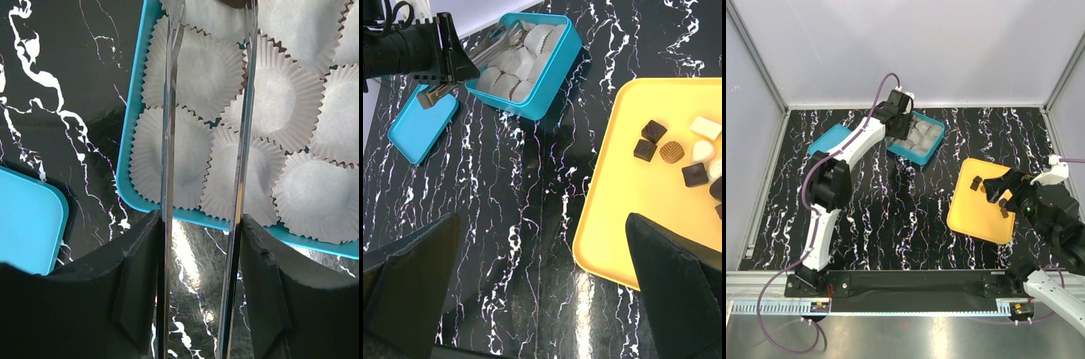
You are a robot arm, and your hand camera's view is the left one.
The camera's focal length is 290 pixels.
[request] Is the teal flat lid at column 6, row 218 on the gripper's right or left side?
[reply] Left.
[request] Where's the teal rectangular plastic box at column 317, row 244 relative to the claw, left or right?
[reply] Right.
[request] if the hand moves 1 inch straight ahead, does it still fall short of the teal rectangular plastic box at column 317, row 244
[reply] No.
